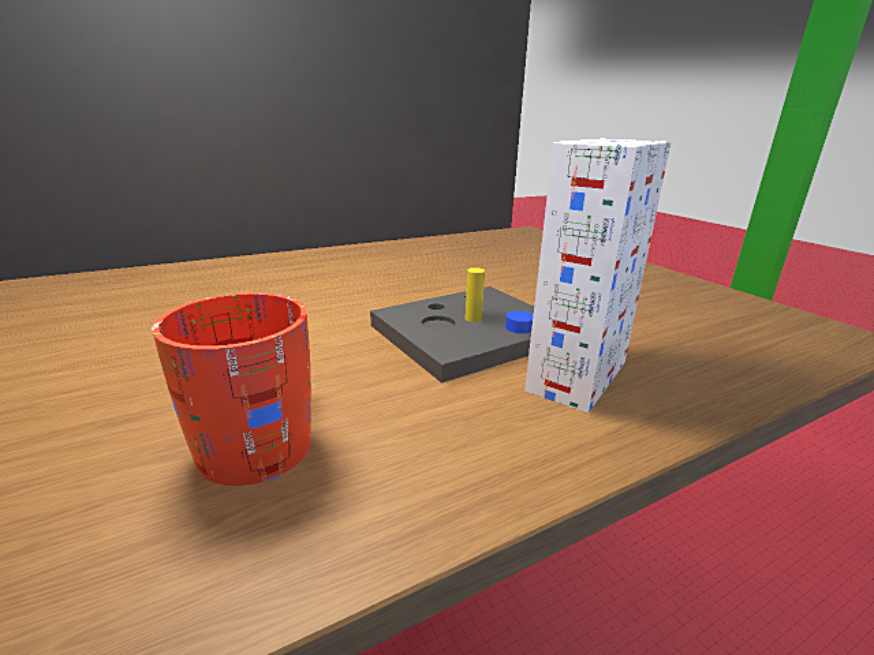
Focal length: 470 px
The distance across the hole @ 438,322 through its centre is 3.7 cm.
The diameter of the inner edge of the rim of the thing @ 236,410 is 8.2 cm.
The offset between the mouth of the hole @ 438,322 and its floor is 0.5 cm.
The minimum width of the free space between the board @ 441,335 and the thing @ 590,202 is 0.8 cm.
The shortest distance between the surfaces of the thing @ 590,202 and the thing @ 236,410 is 17.9 cm.
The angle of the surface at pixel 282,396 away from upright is 3°.
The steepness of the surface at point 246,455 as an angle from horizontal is 85°.
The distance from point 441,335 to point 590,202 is 20.1 cm.
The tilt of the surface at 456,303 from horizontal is 0°.
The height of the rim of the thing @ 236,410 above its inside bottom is 9.8 cm.
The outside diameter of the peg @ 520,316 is 2.9 cm.
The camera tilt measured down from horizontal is 24°.
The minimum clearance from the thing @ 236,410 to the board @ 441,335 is 11.5 cm.
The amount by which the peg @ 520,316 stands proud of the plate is 1.4 cm.
